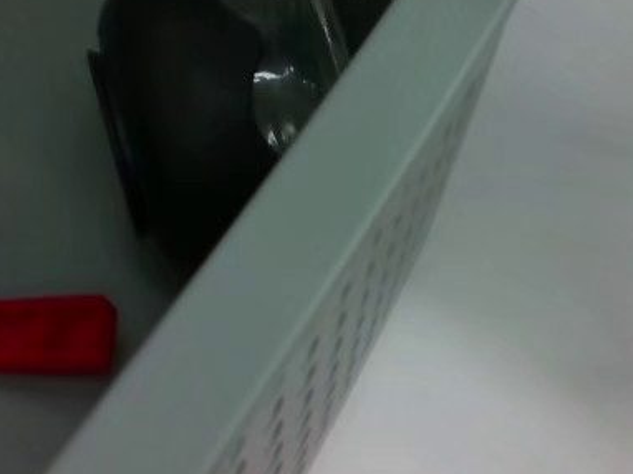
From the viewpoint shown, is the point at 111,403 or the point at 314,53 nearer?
the point at 111,403

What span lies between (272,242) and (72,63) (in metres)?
0.208

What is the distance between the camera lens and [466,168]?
0.272 metres

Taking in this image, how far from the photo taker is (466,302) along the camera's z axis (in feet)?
0.833

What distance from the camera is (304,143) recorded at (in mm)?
91

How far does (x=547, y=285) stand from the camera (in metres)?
0.257

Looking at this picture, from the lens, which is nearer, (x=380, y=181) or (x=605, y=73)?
(x=380, y=181)

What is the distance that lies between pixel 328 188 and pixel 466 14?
0.079 feet

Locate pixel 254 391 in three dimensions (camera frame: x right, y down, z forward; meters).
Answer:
(-0.005, 0.012, 0.081)

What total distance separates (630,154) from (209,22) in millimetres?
131

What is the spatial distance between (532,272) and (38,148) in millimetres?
133

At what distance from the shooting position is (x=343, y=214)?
0.088 meters

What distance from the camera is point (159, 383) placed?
8.0 centimetres

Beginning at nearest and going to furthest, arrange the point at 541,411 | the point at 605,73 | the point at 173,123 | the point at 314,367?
the point at 314,367 → the point at 173,123 → the point at 541,411 → the point at 605,73

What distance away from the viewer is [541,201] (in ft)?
0.880

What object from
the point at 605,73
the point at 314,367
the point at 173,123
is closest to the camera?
the point at 314,367

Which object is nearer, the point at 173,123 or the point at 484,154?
the point at 173,123

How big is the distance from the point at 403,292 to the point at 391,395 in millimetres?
27

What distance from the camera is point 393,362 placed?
0.246 metres

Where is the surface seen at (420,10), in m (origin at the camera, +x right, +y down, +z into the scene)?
(0.010, -0.022, 0.098)

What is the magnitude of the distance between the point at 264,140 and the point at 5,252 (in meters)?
0.089

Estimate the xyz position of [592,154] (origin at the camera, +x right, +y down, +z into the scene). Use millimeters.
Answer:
(75, -22, 276)

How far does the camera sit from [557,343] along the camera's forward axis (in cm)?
25.0
